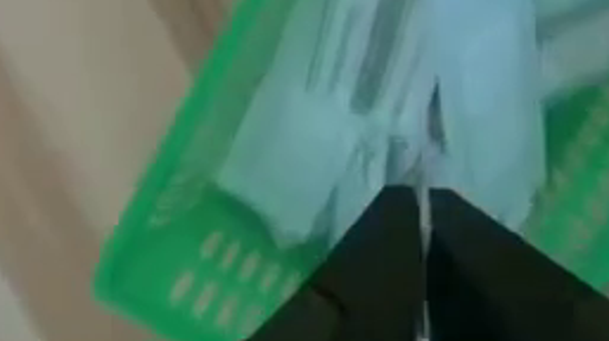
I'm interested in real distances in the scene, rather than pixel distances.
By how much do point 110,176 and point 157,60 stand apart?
41 millimetres

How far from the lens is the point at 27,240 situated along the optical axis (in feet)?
0.866

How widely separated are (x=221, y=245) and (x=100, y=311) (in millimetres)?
53

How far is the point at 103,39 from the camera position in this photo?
0.247 meters

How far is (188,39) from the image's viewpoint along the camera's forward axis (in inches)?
9.58

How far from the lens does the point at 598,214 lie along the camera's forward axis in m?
0.217

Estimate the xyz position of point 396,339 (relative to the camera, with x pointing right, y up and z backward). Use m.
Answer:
(0.008, -0.014, -0.066)

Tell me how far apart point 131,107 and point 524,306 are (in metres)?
0.197

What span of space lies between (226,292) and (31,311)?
7.5 cm

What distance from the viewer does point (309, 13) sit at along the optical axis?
218mm

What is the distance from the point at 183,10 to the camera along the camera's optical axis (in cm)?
24.2

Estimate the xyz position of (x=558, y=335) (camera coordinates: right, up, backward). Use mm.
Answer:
(22, -14, -66)

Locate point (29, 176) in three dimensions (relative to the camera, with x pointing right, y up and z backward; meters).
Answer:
(-0.089, -0.001, -0.259)

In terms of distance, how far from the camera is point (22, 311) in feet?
0.884

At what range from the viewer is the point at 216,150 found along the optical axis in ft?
0.769

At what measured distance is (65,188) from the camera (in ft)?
0.849
